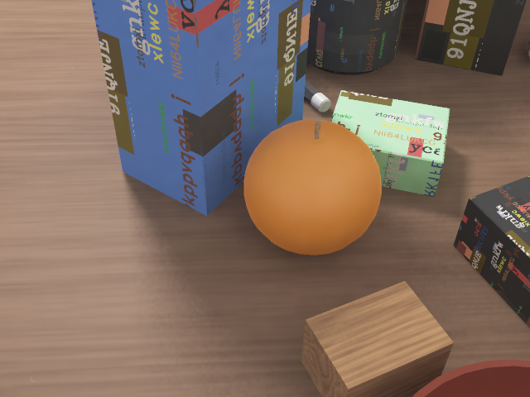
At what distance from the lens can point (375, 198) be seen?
311 mm

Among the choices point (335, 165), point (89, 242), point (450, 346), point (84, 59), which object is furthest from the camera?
point (84, 59)

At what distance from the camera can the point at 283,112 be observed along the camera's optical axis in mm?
383

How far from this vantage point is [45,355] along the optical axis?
0.960 ft

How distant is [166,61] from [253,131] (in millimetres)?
77

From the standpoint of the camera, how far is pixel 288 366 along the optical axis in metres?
0.290

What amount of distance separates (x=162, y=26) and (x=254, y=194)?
0.290 ft

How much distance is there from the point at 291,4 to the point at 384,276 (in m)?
0.150

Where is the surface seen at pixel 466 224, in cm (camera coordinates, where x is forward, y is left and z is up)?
(32.8, -10.2, -1.3)

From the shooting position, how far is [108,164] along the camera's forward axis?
15.25 inches

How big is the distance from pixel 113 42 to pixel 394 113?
168 mm

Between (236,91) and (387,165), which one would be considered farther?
(387,165)

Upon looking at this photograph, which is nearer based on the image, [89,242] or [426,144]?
[89,242]

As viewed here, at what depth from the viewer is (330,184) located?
29.5 cm

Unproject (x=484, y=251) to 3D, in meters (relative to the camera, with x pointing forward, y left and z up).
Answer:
(0.321, -0.109, -0.027)

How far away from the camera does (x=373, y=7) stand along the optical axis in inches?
16.52

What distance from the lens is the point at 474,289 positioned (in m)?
0.324

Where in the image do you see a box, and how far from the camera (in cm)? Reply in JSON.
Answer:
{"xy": [398, 138], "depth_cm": 36.7}
